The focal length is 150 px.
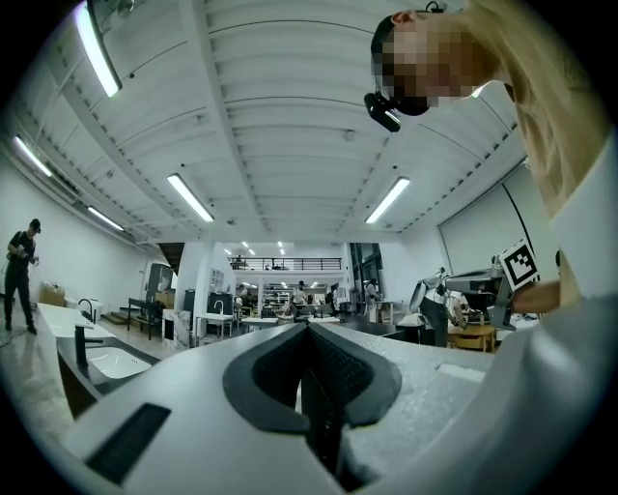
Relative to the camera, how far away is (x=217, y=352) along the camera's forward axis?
0.197 ft

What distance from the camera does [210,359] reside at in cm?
5.4

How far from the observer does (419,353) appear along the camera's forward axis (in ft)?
0.179

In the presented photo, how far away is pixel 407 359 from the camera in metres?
0.053

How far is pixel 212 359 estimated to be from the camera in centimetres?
5.4
